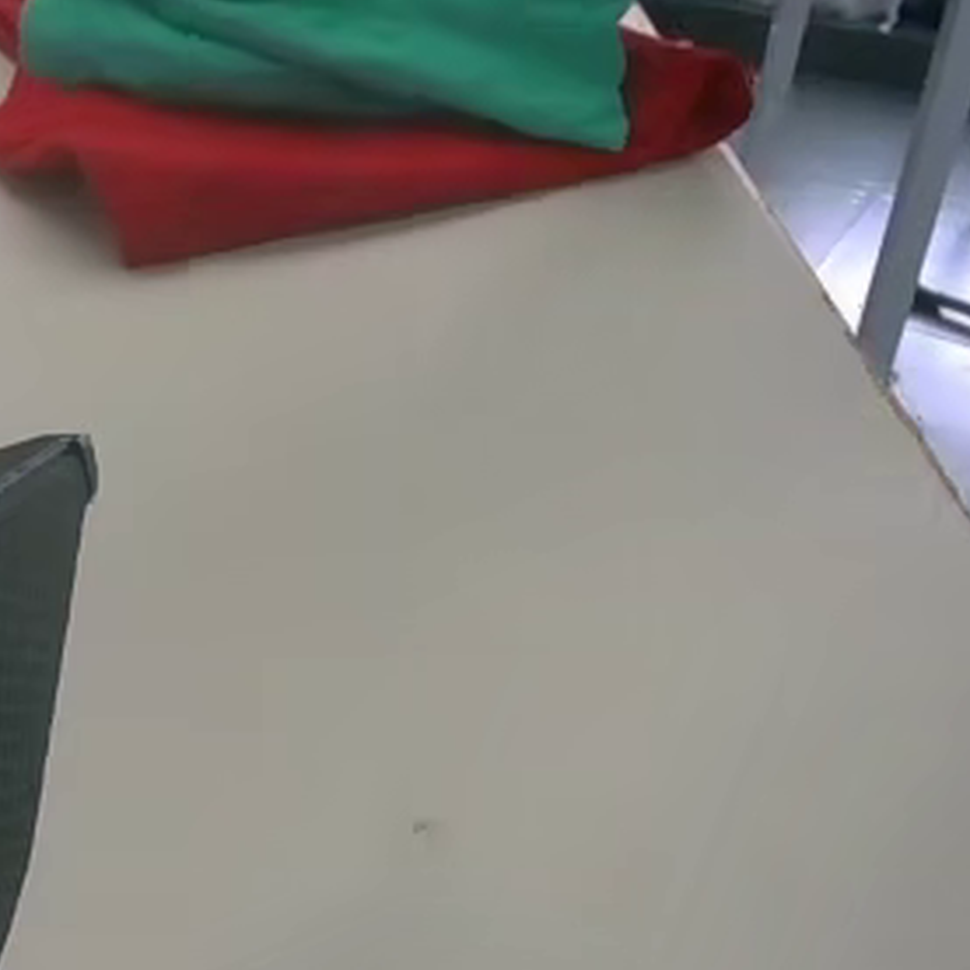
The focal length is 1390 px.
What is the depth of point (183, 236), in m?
0.353
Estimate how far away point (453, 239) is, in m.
0.377
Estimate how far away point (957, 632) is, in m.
0.245
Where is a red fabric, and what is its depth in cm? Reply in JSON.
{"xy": [190, 180], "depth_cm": 35.1}
